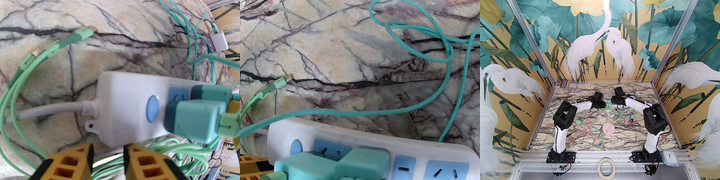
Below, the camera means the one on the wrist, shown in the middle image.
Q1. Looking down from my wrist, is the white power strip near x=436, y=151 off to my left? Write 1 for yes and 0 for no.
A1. 0

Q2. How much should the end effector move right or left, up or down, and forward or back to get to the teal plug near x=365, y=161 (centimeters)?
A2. 0.1 to the right; 0.3 up; 0.7 forward

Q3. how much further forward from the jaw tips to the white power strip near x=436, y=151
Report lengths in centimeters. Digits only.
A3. 2.7

